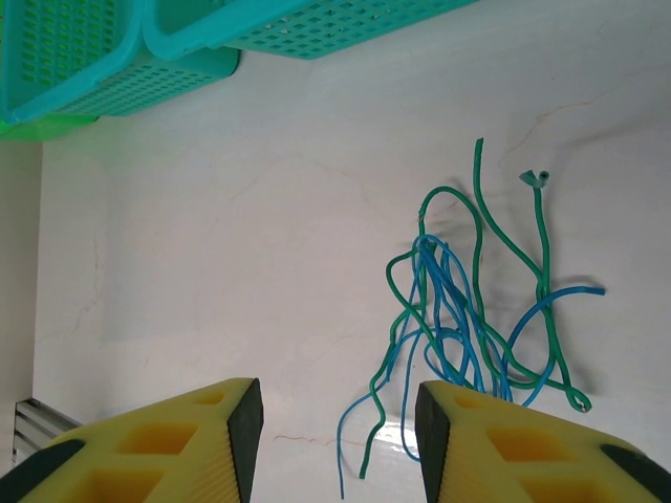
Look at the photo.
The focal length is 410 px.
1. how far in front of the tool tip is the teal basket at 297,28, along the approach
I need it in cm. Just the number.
18.4
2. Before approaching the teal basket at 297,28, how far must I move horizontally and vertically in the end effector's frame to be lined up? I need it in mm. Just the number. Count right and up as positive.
-23, 80
